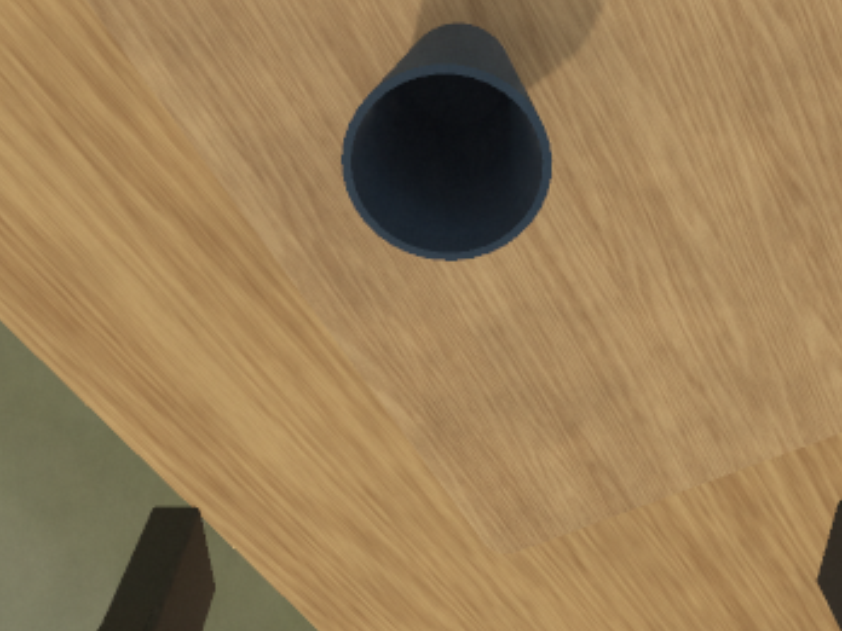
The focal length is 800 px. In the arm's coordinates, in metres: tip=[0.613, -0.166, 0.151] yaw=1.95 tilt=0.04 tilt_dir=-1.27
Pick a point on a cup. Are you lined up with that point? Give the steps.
Cup: pixel (448, 148)
Going straight down, the gripper lands at: (500, 98)
Error right in the image ≈ -0.022 m
Error up in the image ≈ -0.015 m
Image right, in the arm's axes = (cos(yaw), sin(yaw)) = (cos(1.95), sin(1.95)) = (-0.370, 0.929)
Image up, in the arm's axes = (-sin(yaw), cos(yaw)) = (-0.929, -0.370)
Move = error right × image right + error up × image up = -0.022 × (-0.370, 0.929) + (-0.015) × (-0.929, -0.370) = (0.022, -0.015) m
New position = tip + move = (0.613, -0.166) + (0.022, -0.015) = (0.635, -0.181) m
Distance to move = √(0.022² + (-0.015)²) = 0.027 m
Lined up (within 0.02 m)? 0.027 ≥ 0.02, so no
